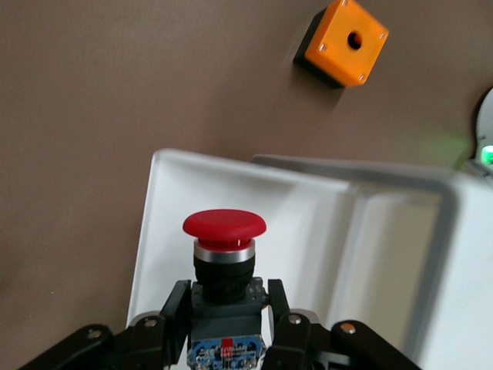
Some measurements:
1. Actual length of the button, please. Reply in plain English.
37 millimetres end to end.
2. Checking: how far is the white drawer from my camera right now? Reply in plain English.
Looks like 258 millimetres.
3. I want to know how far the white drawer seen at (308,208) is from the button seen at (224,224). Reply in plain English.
About 139 millimetres.
